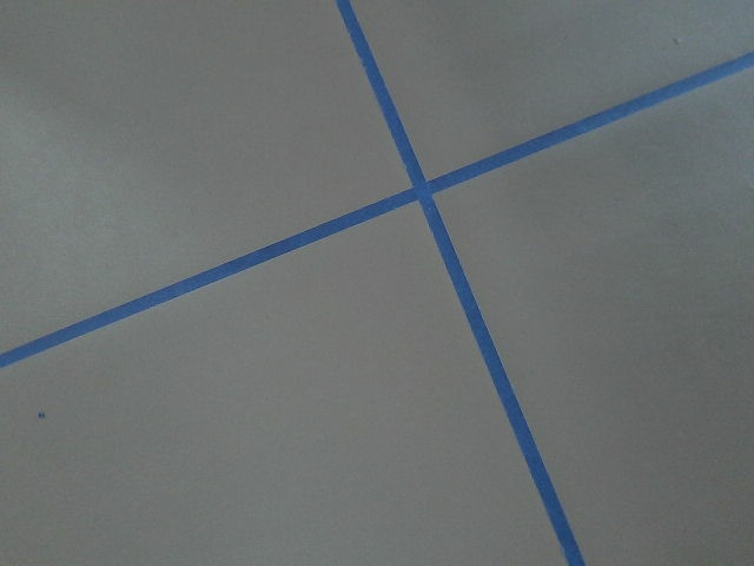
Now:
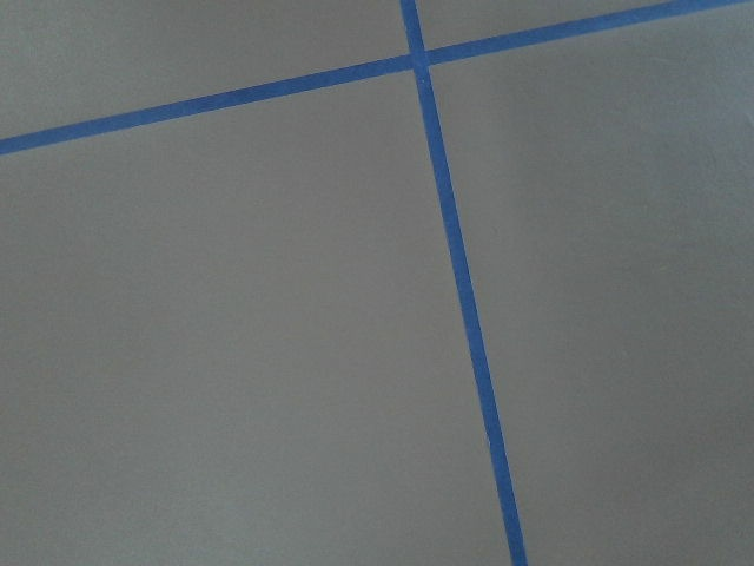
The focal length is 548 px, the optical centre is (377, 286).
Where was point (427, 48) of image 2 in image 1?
[427, 180]
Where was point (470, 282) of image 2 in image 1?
[511, 387]
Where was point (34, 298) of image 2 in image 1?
[107, 468]
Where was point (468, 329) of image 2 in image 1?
[518, 434]
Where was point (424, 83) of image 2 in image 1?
[431, 210]
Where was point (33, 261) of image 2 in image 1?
[103, 433]
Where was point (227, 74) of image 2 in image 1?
[255, 235]
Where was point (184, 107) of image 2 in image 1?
[220, 271]
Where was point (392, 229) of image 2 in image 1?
[426, 348]
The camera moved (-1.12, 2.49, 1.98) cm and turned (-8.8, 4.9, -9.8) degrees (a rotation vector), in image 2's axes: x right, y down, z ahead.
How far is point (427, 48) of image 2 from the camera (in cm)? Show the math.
In image 1: (427, 180)
Lens distortion: small
With the camera's turn undone = (427, 180) rotated by (8.8, -4.9, 9.8) degrees = (407, 97)
Shift in y = 97 - 48 = 49 px
Pixels from centre = 97 - 286 = -189 px
Depth = (focal length · move down - pixels from centre · move ahead) / shift = (548 · 2.49 - (-189) · 1.98) / 49 = (1364.52 - (-374.22)) / 49 = 1738.74 / 49 = 35.5 cm
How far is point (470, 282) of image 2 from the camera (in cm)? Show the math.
In image 1: (511, 387)
Lens distortion: small
With the camera's turn undone = (511, 387) rotated by (8.8, -4.9, 9.8) degrees = (449, 318)
Shift in y = 318 - 282 = 36 px
Pixels from centre = 318 - 286 = 32 px
Depth = (focal length · move down - pixels from centre · move ahead) / shift = (548 · 2.49 - 32 · 1.98) / 36 = (1364.52 - 63.36) / 36 = 1301.16 / 36 = 36.1 cm
